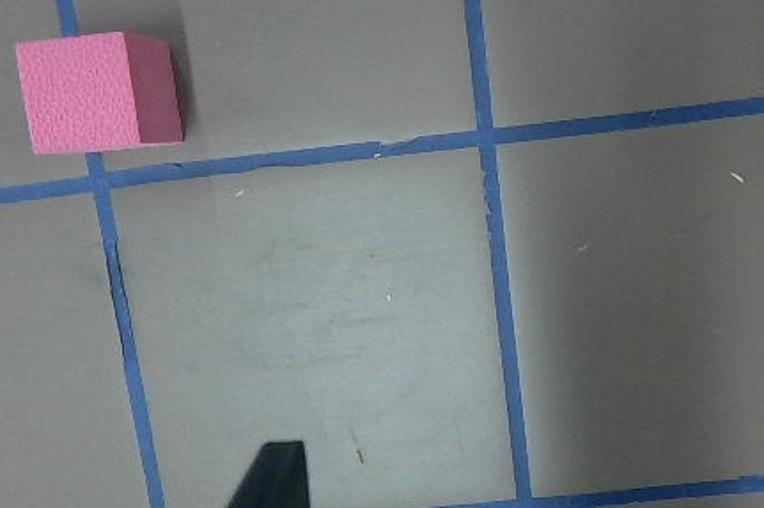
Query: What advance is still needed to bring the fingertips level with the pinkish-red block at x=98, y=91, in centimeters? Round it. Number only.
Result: 30
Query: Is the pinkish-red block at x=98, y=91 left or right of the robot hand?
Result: left
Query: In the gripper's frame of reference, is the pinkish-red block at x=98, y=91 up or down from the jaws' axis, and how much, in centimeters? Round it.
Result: 6 up
